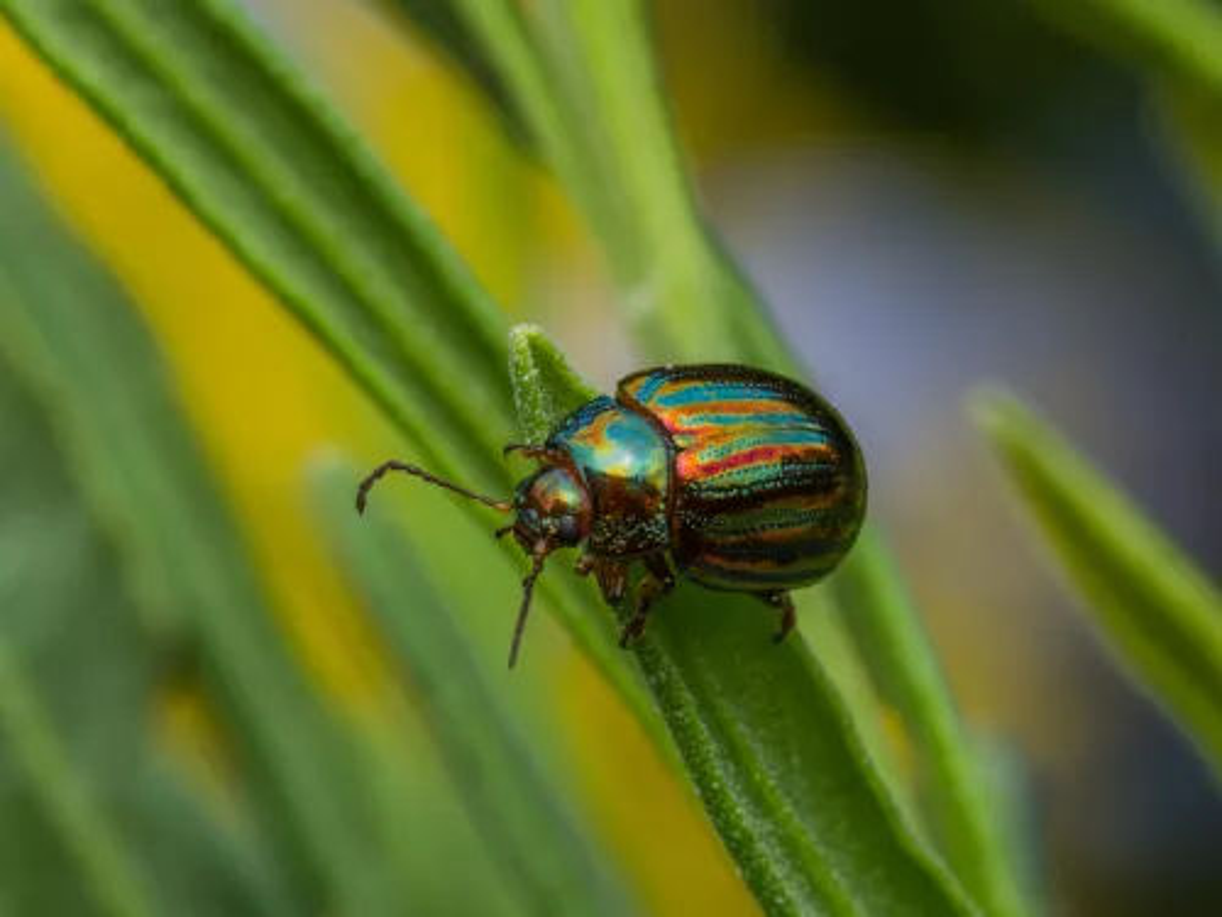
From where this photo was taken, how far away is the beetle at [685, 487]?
5.8 centimetres
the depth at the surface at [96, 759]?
5.6 centimetres
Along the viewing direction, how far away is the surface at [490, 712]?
5.7 centimetres
